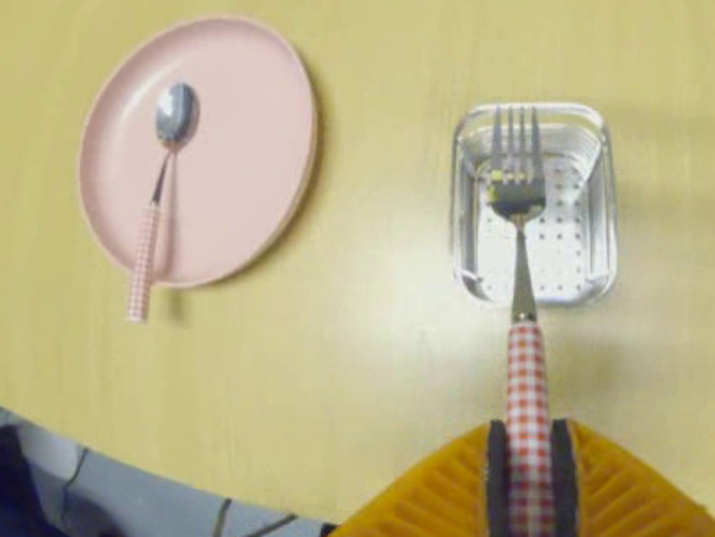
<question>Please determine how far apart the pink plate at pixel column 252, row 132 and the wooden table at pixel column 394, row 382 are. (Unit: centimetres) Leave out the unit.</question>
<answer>21.6</answer>
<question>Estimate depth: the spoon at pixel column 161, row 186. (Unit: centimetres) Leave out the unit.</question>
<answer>40.2</answer>
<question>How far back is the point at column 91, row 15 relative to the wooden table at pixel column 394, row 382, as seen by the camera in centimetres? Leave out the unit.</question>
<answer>11.1</answer>
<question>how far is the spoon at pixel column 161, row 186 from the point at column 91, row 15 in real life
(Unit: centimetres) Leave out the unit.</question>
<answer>24.9</answer>
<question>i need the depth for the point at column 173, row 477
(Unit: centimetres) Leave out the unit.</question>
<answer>40.2</answer>
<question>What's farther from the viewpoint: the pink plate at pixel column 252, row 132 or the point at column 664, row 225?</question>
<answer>pink plate at pixel column 252, row 132</answer>
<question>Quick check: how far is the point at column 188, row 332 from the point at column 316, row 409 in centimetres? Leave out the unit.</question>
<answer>11.0</answer>
